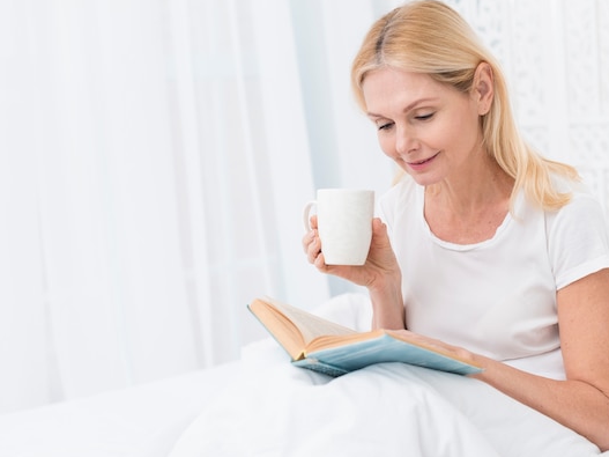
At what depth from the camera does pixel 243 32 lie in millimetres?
2999

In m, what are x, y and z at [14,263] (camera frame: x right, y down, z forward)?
(-0.84, 0.10, 2.57)

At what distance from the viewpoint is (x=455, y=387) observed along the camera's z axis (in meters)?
1.13

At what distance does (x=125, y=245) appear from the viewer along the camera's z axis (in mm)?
2771

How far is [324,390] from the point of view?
1098mm

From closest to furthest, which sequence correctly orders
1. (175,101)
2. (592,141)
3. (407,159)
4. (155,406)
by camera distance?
(407,159)
(155,406)
(592,141)
(175,101)

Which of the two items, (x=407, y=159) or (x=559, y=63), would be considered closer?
(x=407, y=159)

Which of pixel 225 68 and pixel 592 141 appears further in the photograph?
pixel 225 68

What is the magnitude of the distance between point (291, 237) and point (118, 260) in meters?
0.61

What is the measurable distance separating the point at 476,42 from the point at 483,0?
4.99 ft

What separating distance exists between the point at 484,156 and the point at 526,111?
1.31 metres

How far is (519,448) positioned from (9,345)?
72.5 inches

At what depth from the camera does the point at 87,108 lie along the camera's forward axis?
2.67 m

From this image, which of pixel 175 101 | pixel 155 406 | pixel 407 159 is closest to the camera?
pixel 407 159

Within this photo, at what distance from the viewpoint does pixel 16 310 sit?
2576 mm

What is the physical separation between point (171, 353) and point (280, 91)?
0.95 meters

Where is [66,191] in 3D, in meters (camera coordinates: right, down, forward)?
(-0.71, -0.11, 2.65)

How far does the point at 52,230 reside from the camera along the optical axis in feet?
8.61

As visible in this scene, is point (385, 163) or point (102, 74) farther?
point (385, 163)

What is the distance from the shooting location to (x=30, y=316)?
8.54ft

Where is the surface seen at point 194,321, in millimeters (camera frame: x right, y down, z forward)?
(-369, 311, 2962)

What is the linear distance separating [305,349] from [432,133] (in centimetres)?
42

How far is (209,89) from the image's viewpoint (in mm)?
2953
